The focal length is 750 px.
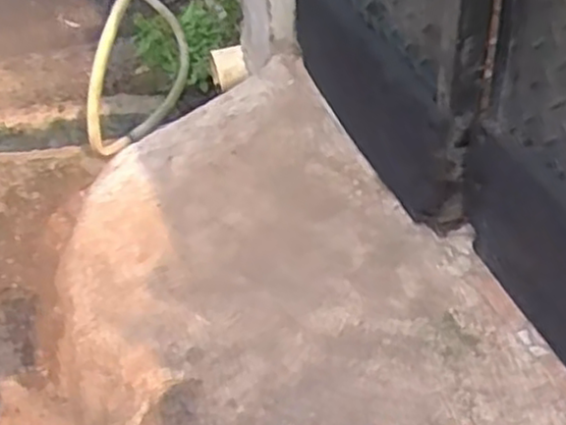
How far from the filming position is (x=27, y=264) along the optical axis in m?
1.084

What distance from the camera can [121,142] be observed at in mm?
1293

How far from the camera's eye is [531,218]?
0.735 meters

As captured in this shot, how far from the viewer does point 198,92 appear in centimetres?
143.2

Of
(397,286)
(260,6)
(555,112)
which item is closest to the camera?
(555,112)

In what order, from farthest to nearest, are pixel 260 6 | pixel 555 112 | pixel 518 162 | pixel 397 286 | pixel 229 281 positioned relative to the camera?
pixel 260 6
pixel 229 281
pixel 397 286
pixel 518 162
pixel 555 112

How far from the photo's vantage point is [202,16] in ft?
5.030

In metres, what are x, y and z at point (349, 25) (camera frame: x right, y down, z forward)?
(0.090, -0.254, 1.009)

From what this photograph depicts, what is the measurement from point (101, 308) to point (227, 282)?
177mm

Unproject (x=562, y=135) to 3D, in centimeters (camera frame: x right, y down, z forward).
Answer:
(24.9, -6.9, 67.1)

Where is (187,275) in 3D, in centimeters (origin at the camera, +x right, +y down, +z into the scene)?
(-12.2, 8.0, 96.2)

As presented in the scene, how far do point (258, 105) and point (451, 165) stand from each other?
428mm

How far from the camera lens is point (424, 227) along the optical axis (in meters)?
0.858

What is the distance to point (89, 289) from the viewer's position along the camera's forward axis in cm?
102.3

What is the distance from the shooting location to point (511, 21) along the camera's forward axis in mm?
668

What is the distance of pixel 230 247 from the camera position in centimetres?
97.6

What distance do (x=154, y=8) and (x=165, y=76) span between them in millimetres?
225

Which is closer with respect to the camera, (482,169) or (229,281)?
(482,169)

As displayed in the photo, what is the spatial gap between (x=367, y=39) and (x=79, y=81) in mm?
741

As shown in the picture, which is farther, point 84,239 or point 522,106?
point 84,239

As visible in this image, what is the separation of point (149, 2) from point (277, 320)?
99.6 cm

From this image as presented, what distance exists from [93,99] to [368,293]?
0.608 metres

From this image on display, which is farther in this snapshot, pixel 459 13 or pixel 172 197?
pixel 172 197
